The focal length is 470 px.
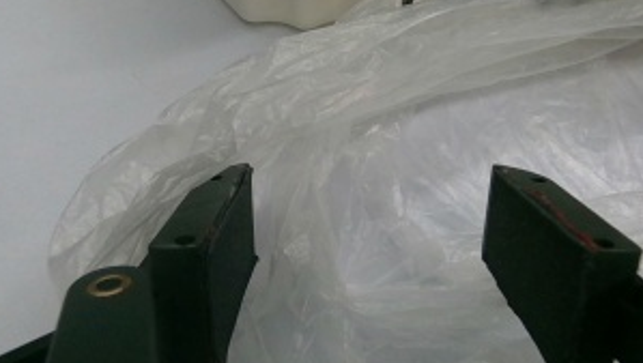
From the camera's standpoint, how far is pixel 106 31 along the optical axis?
168 mm

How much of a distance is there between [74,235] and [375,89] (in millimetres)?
85

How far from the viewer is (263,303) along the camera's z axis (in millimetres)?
96

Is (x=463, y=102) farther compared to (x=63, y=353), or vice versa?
(x=463, y=102)

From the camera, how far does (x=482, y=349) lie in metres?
0.10

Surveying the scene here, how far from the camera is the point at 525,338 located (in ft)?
0.30

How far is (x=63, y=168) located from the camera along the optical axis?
133 mm

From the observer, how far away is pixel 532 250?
7.8 cm

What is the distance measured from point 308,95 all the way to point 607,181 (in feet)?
0.30

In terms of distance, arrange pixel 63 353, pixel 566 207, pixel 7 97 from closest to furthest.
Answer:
pixel 63 353 < pixel 566 207 < pixel 7 97

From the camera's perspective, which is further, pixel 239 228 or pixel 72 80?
pixel 72 80

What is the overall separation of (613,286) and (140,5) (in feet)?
0.58

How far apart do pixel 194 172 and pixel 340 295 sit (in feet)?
0.16

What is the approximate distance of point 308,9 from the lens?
0.519 ft

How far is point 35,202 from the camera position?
126 millimetres

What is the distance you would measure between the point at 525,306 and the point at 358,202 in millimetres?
44

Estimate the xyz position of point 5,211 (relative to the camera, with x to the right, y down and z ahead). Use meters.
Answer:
(-0.084, 0.008, 0.124)

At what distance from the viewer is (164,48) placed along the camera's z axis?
164mm

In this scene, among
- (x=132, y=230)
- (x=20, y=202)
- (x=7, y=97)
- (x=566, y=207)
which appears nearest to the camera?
(x=566, y=207)

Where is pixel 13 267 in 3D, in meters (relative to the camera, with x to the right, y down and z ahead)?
(-0.076, 0.021, 0.115)

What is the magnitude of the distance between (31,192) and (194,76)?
0.06 meters

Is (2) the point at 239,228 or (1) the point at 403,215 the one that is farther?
(1) the point at 403,215

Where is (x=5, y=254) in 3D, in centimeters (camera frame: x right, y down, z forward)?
(-7.9, 1.8, 11.7)
